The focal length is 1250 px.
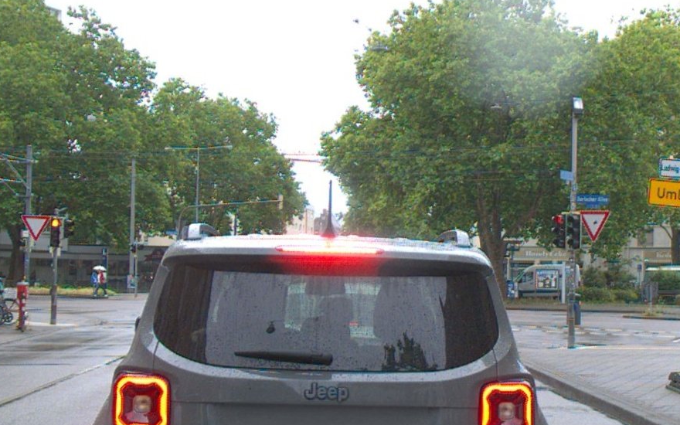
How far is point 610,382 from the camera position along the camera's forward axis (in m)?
17.8

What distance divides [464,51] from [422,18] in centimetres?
302

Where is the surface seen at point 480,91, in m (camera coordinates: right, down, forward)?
(8.02, -6.54, 71.05)

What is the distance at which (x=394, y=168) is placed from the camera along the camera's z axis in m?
73.9

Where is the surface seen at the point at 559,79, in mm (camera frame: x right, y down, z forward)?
(12239, -7060, 69363)

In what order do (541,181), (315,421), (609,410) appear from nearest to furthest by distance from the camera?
(315,421), (609,410), (541,181)

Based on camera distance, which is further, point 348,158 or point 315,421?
point 348,158

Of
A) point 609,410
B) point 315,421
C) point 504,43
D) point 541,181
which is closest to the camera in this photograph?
point 315,421

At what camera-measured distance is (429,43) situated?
7432 centimetres

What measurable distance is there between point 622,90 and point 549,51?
188 inches

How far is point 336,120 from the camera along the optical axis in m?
77.3

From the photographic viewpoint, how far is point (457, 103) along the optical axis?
70683 millimetres

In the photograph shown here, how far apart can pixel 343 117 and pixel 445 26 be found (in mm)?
9545

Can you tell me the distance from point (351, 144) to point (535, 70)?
12.2 m

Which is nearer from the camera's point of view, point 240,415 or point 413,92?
point 240,415

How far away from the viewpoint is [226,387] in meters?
4.32

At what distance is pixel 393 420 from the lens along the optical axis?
4.33m

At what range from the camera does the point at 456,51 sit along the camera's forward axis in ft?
237

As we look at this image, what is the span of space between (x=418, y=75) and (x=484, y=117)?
6.03 m

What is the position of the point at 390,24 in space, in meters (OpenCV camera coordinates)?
(3.20, -11.17, 78.16)

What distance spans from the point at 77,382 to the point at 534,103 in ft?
177

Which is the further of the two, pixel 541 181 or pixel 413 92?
pixel 541 181

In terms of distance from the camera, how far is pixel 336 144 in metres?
75.2
